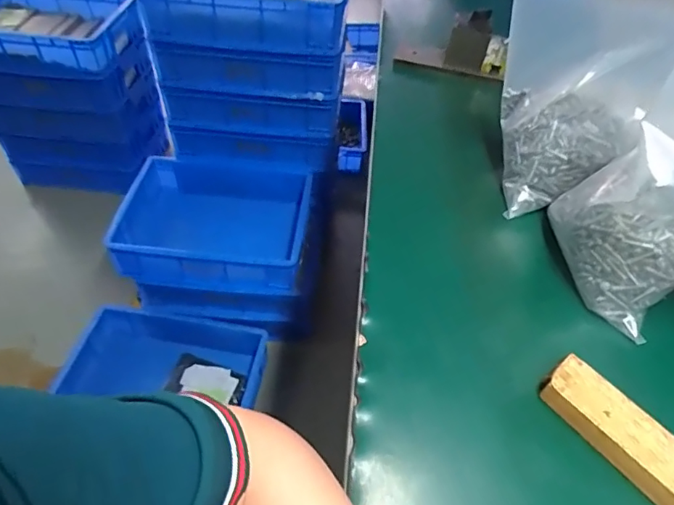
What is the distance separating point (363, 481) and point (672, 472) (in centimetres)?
21.4

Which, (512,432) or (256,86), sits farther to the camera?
(256,86)

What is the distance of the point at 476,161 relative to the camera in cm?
61.7

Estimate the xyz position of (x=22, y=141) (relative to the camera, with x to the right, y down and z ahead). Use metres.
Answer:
(-0.903, -0.321, 1.436)

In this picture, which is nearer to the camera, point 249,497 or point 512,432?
point 249,497

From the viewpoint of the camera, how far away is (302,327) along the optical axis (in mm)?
1143

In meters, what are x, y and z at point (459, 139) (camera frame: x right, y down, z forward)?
(0.157, -0.146, 0.635)

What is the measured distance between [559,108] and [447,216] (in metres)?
0.165

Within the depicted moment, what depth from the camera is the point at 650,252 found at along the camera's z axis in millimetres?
414

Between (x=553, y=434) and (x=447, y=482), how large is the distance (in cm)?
9.5

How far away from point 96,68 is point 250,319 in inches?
28.77

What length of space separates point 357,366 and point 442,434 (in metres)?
0.081

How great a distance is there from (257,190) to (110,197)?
0.573 meters

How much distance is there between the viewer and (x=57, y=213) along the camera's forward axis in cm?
161.2

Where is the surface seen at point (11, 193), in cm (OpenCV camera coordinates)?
(-105.5, -19.3, 162.5)

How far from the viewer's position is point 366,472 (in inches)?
13.90

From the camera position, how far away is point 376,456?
1.180 ft

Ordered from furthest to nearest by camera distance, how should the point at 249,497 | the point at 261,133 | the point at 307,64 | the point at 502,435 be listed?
the point at 261,133 → the point at 307,64 → the point at 502,435 → the point at 249,497

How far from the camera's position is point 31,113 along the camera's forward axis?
1.334m

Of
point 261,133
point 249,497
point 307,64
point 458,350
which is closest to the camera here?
point 249,497

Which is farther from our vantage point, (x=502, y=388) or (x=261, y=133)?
(x=261, y=133)

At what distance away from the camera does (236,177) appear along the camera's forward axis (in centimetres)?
123.4

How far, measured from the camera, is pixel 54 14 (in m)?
1.366
